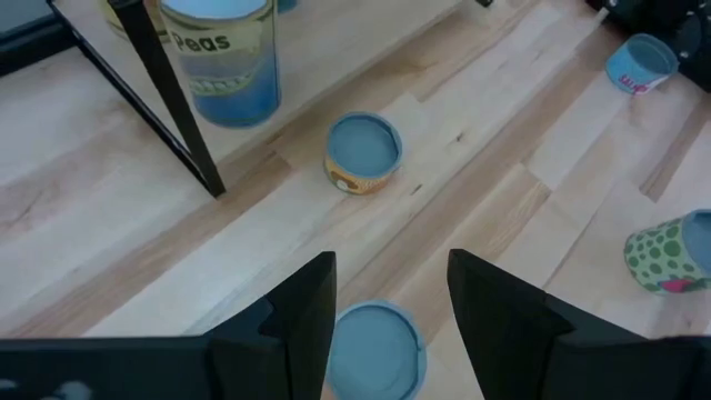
1. distance from pixel <178, 168> to the blue-topped can at <373, 350>?
[a] 0.22 m
[b] 0.13 m
a
2. Is it the blue-topped can at <373, 350> or pixel <3, 213> that's closer to the camera?
[a] the blue-topped can at <373, 350>
[b] pixel <3, 213>
a
3. I want to know how far pixel <382, 139> is from pixel <368, 377>.
[a] 0.27 m
[b] 0.19 m
b
4. Distance between pixel <470, 143> and pixel <663, 303> please
[a] 0.60 m
[b] 0.23 m
[c] 0.37 m
b
5. How far do you reckon pixel <272, 267> is from pixel <3, 213>?
[a] 0.12 m
[b] 0.07 m
[c] 0.20 m
c
